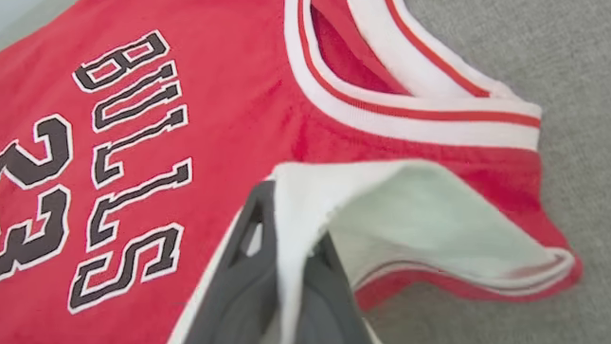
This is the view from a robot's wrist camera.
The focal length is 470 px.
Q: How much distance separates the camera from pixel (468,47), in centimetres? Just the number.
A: 18.2
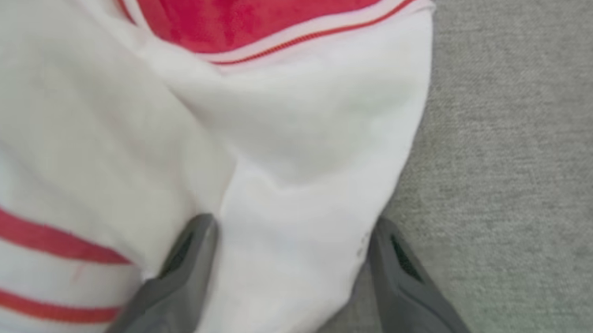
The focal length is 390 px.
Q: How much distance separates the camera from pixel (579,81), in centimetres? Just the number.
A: 10.9
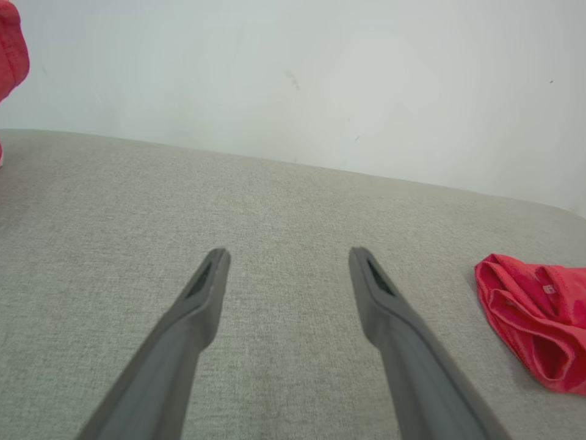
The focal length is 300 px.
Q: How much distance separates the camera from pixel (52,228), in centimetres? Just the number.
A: 21.2
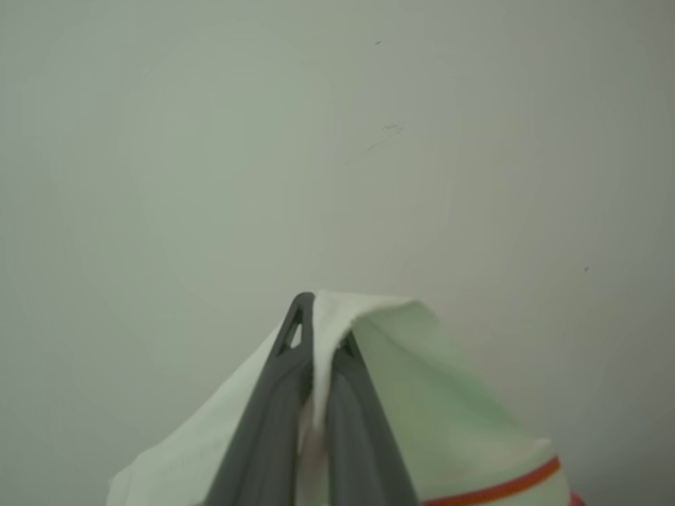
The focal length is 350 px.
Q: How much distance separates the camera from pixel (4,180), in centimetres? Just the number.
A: 42.1
